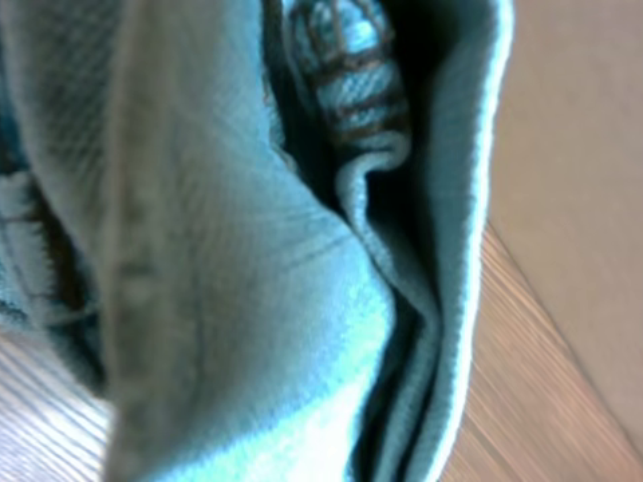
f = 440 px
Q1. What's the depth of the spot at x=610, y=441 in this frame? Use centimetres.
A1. 60.9

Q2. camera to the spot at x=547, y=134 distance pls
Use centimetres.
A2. 36.0

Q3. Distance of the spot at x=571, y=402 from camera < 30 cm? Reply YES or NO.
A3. NO

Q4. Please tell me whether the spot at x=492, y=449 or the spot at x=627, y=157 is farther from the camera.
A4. spot at x=492, y=449

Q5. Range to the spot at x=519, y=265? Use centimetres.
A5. 50.3

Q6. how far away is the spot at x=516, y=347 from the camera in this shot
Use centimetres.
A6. 51.3

